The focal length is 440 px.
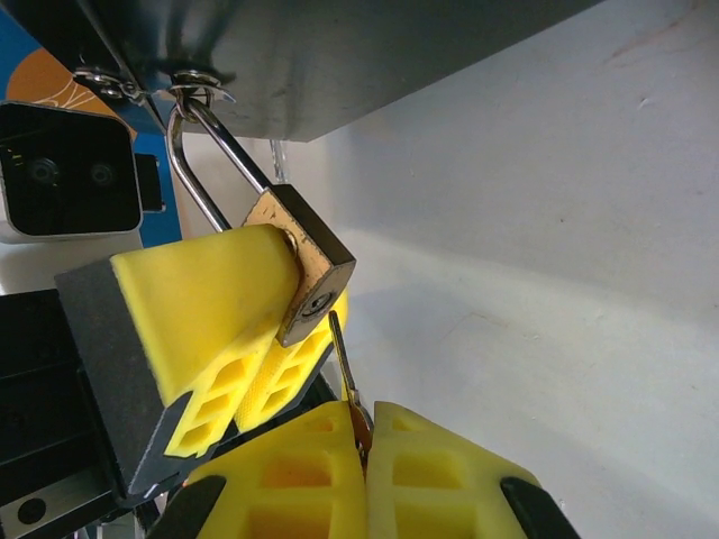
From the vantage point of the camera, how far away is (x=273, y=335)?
4.01 inches

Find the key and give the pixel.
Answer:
(340, 358)

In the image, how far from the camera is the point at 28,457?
115 millimetres

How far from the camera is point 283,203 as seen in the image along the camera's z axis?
0.096 metres

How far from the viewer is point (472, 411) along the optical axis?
0.547ft

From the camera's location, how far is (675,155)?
0.080 metres

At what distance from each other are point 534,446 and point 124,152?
172mm

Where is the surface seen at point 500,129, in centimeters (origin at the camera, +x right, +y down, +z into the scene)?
(4.1, -4.0, 12.6)

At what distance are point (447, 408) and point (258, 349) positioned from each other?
4.41 inches

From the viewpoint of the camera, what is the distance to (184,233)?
70.5 centimetres

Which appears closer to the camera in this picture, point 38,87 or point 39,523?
point 39,523

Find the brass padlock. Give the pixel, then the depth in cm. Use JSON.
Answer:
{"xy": [301, 262], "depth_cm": 9.5}

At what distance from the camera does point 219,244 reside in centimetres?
9.3

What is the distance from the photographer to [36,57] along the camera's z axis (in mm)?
602

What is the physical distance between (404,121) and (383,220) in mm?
54

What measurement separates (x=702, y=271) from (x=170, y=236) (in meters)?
0.718

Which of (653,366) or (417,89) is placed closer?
(653,366)

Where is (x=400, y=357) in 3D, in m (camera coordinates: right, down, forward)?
(0.022, 0.046, 0.229)

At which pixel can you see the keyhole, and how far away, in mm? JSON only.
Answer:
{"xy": [318, 303], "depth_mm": 101}

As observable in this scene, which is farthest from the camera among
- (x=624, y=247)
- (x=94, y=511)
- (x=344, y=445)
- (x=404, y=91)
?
(x=404, y=91)
